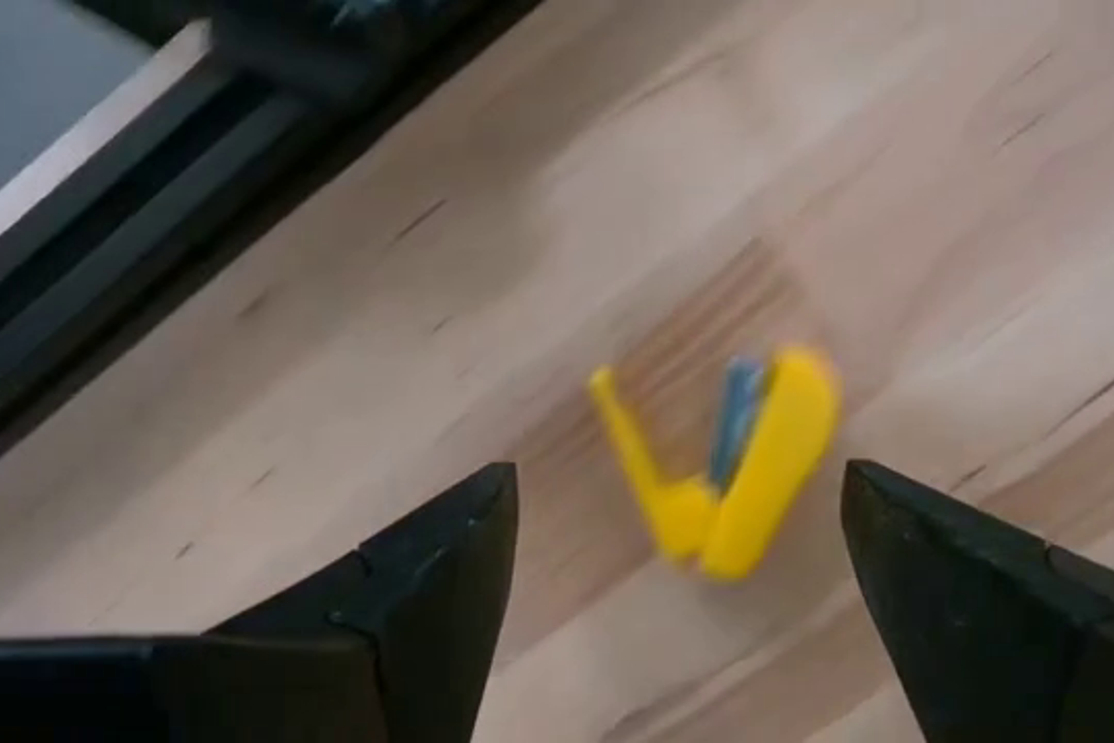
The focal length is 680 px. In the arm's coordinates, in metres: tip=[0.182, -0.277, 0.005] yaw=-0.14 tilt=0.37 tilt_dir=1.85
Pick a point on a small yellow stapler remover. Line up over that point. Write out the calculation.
Small yellow stapler remover: at (723, 463)
Going straight down, the gripper lands at: (686, 481)
Gap right in the picture ≈ 0.006 m
Gap up in the picture ≈ 0.003 m
Picture right, in the arm's axes = (cos(yaw), sin(yaw)) = (cos(-0.14), sin(-0.14)) = (0.990, -0.140)
Picture up, in the arm's axes = (-sin(yaw), cos(yaw)) = (0.140, 0.990)
Move = gap right × picture right + gap up × picture up = 0.006 × (0.990, -0.140) + 0.003 × (0.140, 0.990) = (0.006, 0.002) m
Goal = tip + move = (0.182, -0.277) + (0.006, 0.002) = (0.188, -0.275) m
Length of the move = √(0.006² + 0.002²) = 0.006 m
Lined up before moving (within 0.02 m)? 0.006 < 0.02, so yes
